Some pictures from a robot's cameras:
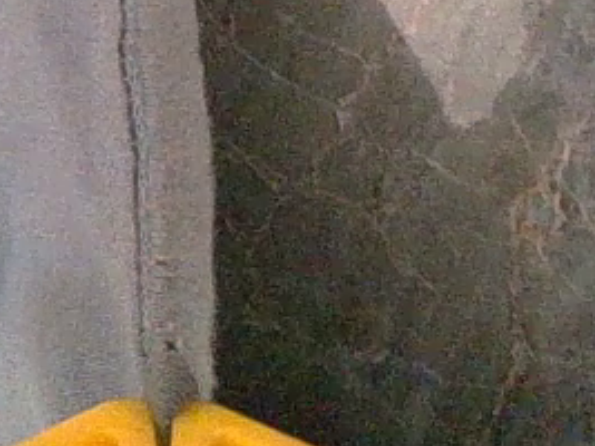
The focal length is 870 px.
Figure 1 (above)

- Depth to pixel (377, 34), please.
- 0.174m
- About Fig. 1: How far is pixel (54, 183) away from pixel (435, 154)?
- 0.088m
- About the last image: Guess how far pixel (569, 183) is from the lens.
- 0.170m
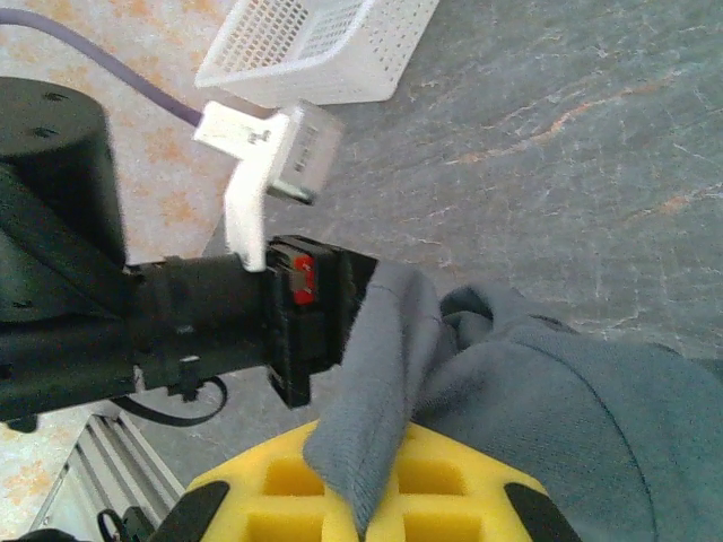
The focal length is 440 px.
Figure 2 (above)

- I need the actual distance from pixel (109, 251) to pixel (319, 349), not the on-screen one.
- 0.087m
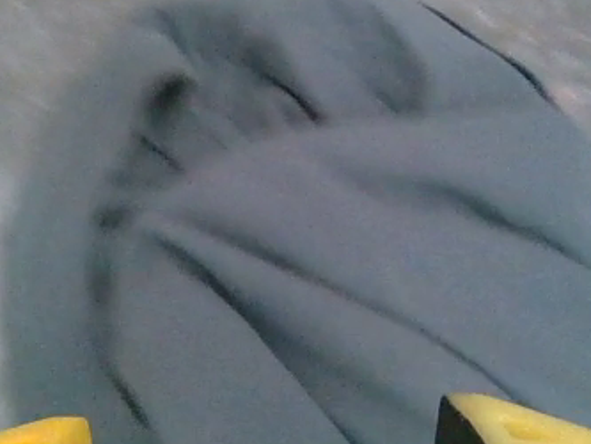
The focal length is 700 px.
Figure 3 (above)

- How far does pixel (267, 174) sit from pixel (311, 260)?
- 0.039m
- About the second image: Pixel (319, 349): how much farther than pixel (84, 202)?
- 0.055m
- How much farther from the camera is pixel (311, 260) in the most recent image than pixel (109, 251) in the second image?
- 0.091m
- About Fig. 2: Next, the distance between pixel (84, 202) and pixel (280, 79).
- 0.411m
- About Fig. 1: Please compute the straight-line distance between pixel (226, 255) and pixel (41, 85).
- 0.059m
